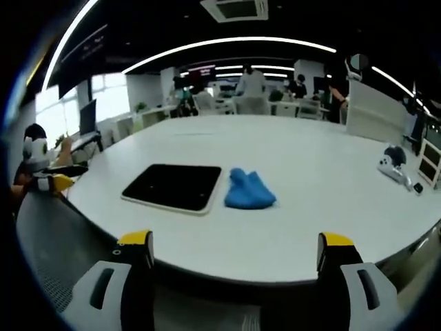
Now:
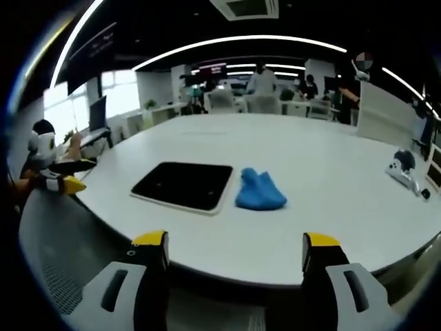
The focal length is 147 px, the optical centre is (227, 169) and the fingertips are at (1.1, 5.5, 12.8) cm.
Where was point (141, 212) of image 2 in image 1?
[132, 215]
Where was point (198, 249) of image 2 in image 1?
[188, 249]
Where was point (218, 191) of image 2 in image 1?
[207, 192]
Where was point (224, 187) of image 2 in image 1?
[213, 187]
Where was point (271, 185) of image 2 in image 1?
[260, 185]
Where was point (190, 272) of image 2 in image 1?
[178, 271]
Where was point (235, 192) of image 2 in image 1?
[224, 192]
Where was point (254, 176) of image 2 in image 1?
[242, 176]
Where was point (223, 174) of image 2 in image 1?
[212, 175]
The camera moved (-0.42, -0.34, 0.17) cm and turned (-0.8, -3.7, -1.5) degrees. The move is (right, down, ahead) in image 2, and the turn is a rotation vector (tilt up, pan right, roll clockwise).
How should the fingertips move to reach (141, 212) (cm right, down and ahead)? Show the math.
Match in image 1: (132, 215)
Lens distortion: too large to triangulate
Depth by eye ≈ 24.2 cm
Right of the camera ≈ -16.8 cm
Down from the camera ≈ 8.5 cm
From the fingertips = (right, down, depth) - fingertips = (-16.8, 8.5, 24.2) - (1.1, 5.5, 12.8) = (-17.9, 3.0, 11.4) cm
Would the fingertips close on that exact spot? no
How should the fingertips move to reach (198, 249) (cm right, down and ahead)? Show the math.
Match in image 1: (188, 249)
Lens distortion: too large to triangulate
Depth by eye ≈ 18.0 cm
Right of the camera ≈ -4.0 cm
Down from the camera ≈ 11.2 cm
From the fingertips = (right, down, depth) - fingertips = (-4.0, 11.2, 18.0) - (1.1, 5.5, 12.8) = (-5.1, 5.7, 5.2) cm
Would the fingertips close on that exact spot? no
